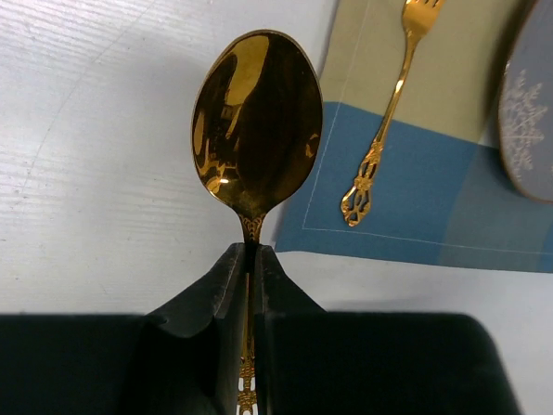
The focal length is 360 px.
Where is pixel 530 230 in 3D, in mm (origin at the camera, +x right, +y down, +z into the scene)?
(248, 23, 357)

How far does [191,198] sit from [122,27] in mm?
103

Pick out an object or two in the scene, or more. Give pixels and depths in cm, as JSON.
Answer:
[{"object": "gold fork", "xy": [394, 102], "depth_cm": 25.4}, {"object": "blue-and-tan striped cloth placemat", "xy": [408, 200], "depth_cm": 29.2}]

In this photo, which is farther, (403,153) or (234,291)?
(403,153)

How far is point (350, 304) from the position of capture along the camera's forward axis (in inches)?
12.34

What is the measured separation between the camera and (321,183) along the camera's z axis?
25.8cm

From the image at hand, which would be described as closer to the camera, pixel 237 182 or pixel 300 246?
pixel 237 182

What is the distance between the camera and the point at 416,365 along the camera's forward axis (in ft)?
0.104

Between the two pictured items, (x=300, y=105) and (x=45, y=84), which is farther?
(x=45, y=84)

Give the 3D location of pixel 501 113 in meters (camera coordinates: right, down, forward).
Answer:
(0.166, -0.069, 0.270)

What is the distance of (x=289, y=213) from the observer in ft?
0.846

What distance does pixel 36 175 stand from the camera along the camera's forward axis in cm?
19.7

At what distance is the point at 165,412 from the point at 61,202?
202mm

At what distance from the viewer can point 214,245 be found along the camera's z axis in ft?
0.818

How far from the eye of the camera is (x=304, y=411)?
2.9 centimetres

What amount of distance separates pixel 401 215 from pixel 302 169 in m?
0.191

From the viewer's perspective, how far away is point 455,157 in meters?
0.292

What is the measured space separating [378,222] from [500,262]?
0.162 metres
